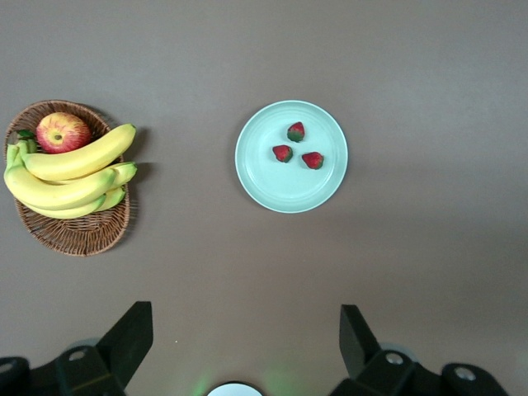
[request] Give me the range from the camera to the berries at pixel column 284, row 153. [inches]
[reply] Depth: 21.8 inches.
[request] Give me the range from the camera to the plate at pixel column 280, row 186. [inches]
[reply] Depth: 23.4 inches.
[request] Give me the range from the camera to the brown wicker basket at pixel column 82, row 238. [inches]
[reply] Depth: 23.7 inches.
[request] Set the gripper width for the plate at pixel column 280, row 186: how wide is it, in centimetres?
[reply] About 20.0 centimetres, judging by the image.
